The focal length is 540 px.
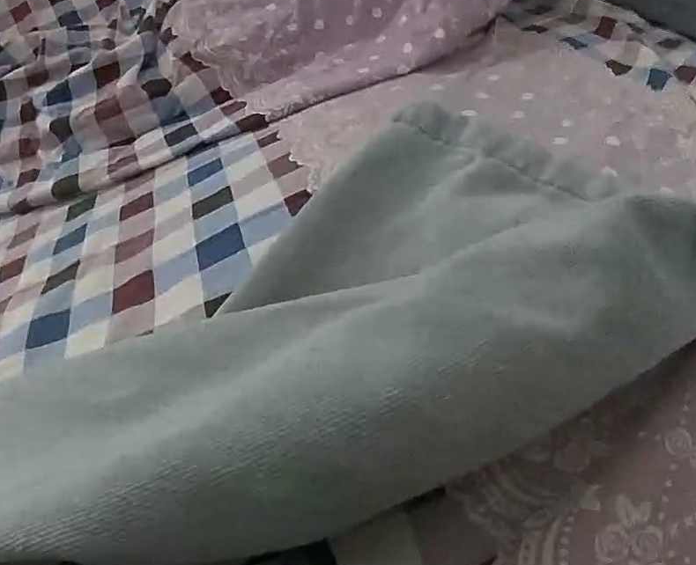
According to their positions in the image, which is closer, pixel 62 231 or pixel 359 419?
pixel 359 419

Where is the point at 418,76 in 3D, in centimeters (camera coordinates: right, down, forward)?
(5.8, -15.0, 37.4)

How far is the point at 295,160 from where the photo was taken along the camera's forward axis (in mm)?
306

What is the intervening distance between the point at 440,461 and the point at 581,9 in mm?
479

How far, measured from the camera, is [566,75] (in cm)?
33.8

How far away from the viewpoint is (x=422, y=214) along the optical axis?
0.214m

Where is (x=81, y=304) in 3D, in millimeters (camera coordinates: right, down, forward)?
(-138, 9, 259)

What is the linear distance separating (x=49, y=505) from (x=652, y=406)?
0.163 meters

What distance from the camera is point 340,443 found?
0.105 metres

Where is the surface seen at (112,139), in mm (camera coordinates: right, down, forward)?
(-190, -128, 419)

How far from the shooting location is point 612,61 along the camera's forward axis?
13.61 inches

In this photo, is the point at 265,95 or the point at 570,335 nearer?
the point at 570,335

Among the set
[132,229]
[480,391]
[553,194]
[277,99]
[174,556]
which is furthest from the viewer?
[277,99]

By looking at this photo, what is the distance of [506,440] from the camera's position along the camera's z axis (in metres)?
0.120

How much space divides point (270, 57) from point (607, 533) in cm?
42.9

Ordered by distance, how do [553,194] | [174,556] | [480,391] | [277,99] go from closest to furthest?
[174,556] → [480,391] → [553,194] → [277,99]

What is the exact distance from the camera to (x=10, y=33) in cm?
50.0

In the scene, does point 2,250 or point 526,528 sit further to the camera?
point 2,250

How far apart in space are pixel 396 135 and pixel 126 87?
30.1cm

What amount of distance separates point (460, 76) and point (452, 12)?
71 millimetres

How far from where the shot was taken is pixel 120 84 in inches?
16.89

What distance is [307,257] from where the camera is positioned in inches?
8.25
